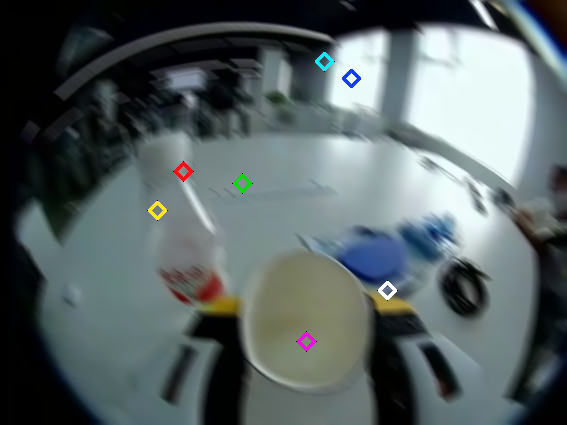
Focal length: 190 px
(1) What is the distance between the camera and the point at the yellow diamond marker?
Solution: The depth of the point at the yellow diamond marker is 0.079 m.
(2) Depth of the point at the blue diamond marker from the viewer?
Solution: The distance between the lens and the point at the blue diamond marker is 2.945 m.
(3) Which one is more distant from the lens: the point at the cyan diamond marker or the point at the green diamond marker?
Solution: Of the point at the cyan diamond marker and the point at the green diamond marker, the more distant from the viewpoint is the point at the cyan diamond marker.
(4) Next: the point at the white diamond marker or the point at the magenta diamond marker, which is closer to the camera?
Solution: Comparing how far the point at the white diamond marker and the point at the magenta diamond marker are from the camera, the nearer is the point at the magenta diamond marker.
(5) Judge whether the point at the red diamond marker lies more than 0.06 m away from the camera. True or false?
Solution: True.
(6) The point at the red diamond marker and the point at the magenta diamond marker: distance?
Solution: The point at the red diamond marker and the point at the magenta diamond marker are 0.108 m apart.
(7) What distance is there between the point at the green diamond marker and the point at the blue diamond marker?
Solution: Measured point to point, the point at the green diamond marker and the point at the blue diamond marker are 3.922 m apart.
